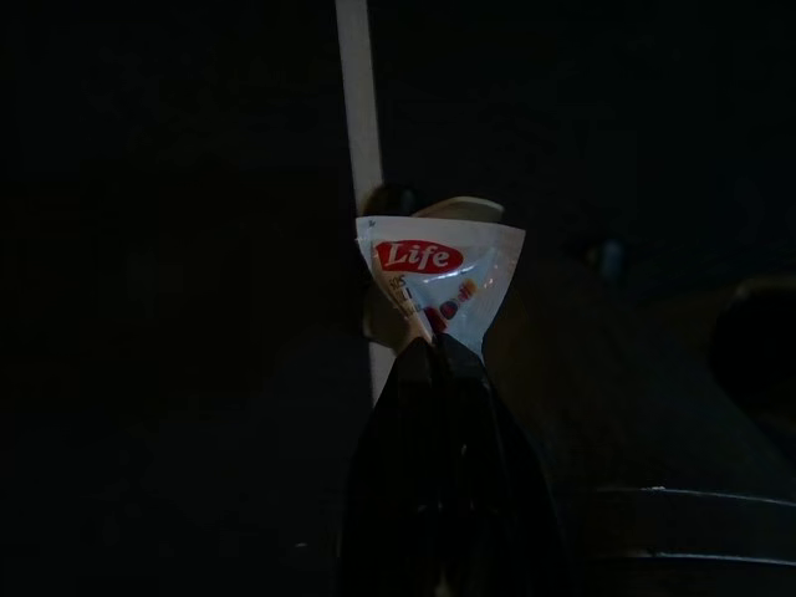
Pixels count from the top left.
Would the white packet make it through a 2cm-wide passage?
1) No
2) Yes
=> 1) No
